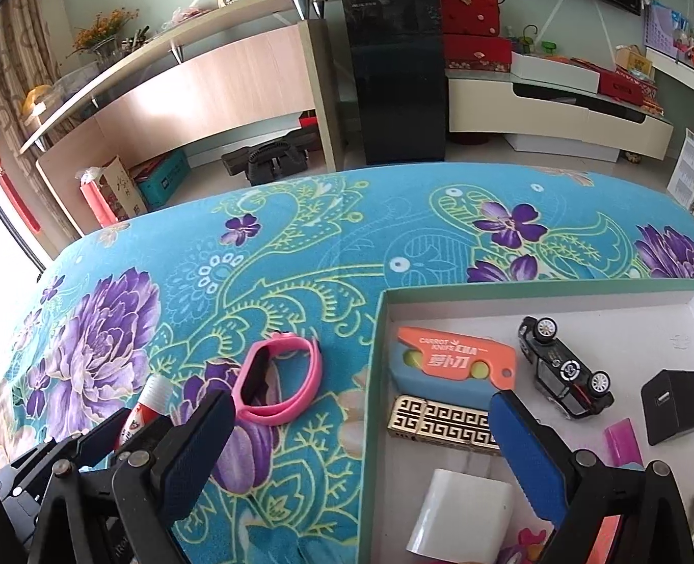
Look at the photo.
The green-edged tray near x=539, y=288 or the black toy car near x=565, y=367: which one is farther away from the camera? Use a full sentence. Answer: Of the two, the green-edged tray near x=539, y=288 and the black toy car near x=565, y=367, the farther is the green-edged tray.
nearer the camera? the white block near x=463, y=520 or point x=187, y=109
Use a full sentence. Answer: Between the white block near x=463, y=520 and point x=187, y=109, the one more in the foreground is the white block near x=463, y=520.
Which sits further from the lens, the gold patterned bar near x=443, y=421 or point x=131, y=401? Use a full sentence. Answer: Comparing the gold patterned bar near x=443, y=421 and point x=131, y=401, the more distant object is point x=131, y=401.
